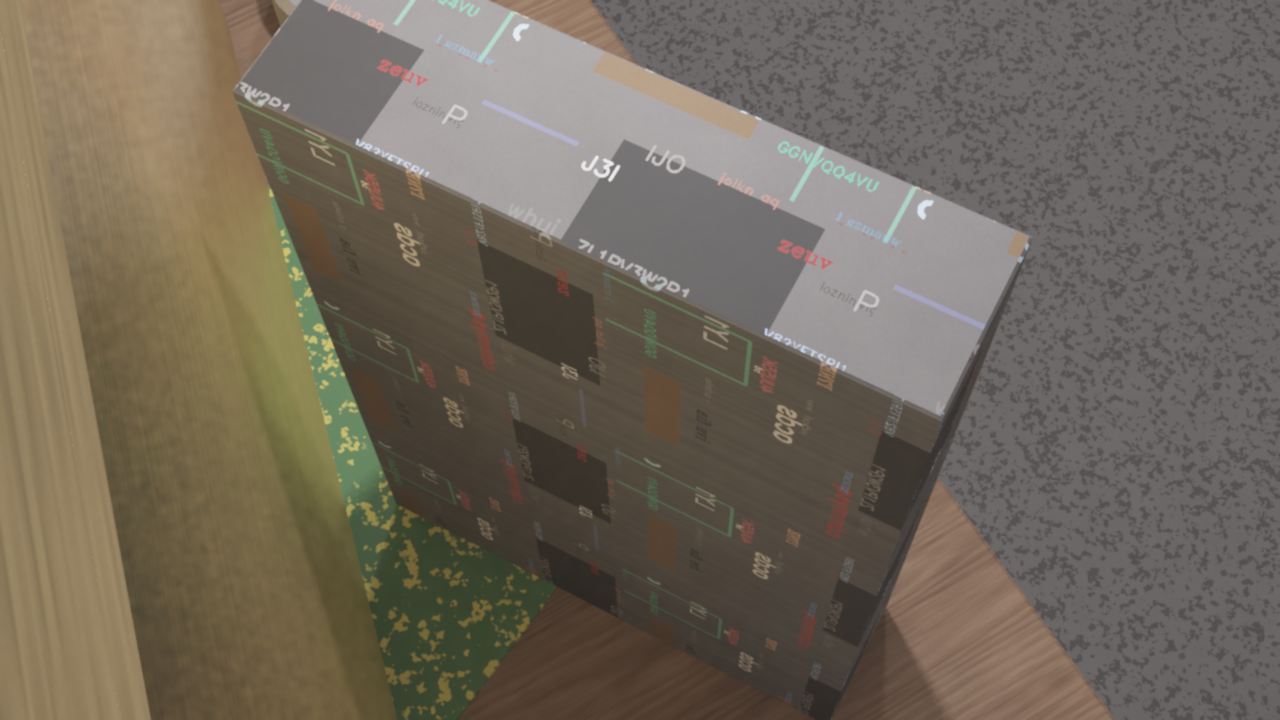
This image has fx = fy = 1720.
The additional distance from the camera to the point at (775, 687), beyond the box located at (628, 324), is 8.5in.
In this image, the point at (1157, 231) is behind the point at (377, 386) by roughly 34.6in.
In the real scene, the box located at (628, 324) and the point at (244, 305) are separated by 5.7in, point to point.
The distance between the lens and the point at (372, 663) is 24.2in.
